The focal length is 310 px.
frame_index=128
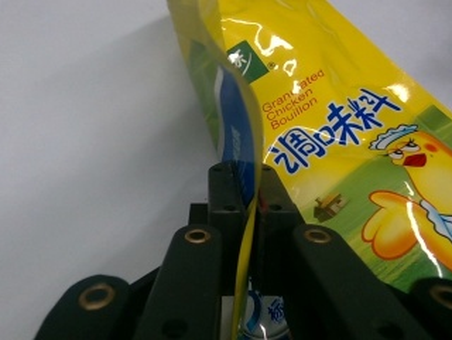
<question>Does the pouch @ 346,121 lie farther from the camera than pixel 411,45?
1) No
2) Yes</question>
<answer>1</answer>
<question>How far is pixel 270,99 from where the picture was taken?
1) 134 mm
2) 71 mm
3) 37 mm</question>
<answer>1</answer>
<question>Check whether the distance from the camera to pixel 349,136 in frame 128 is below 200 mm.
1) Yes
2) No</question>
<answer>1</answer>
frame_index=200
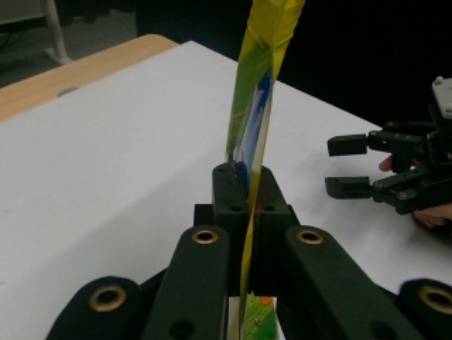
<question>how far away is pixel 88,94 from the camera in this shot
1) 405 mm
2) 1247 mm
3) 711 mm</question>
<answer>1</answer>
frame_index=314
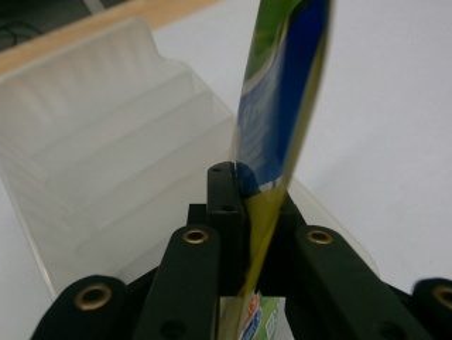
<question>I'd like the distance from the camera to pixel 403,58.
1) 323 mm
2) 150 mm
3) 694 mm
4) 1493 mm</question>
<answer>1</answer>
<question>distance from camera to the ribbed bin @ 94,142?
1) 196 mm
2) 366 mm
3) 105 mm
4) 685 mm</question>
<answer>1</answer>
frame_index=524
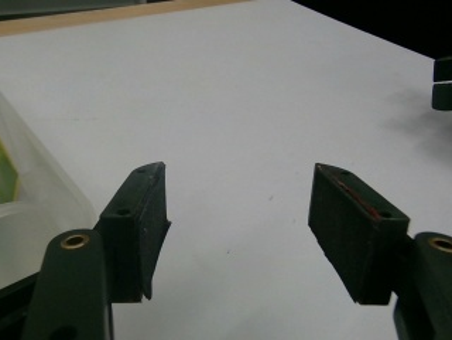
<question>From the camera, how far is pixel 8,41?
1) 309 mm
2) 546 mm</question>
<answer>1</answer>
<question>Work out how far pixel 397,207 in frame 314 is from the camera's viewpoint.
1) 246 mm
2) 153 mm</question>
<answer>1</answer>
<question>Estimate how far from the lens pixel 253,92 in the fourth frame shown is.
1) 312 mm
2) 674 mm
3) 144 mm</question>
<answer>1</answer>
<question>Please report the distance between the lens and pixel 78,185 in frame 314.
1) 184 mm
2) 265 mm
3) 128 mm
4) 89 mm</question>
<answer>1</answer>
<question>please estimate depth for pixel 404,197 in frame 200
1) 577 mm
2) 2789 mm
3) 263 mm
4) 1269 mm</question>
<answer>3</answer>
